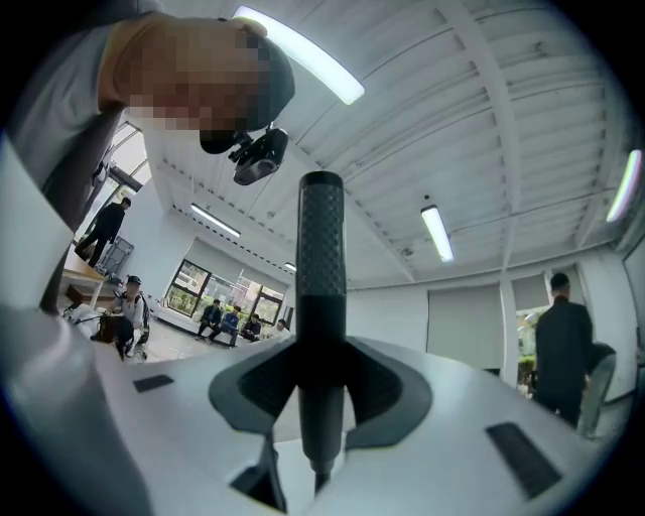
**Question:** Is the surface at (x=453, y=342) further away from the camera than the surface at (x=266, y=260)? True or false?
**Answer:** False.

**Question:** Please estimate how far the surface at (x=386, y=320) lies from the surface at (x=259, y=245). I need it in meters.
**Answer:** 3.71 metres.

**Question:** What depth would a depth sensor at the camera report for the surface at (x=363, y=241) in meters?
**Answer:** 2.65 metres.

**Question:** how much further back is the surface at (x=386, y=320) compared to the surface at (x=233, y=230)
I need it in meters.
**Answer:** 0.55 metres.

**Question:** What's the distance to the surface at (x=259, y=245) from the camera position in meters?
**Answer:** 3.83 metres.

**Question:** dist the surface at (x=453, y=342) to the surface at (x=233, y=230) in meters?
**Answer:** 4.80 metres.

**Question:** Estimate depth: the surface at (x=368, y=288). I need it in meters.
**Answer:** 4.07 metres.

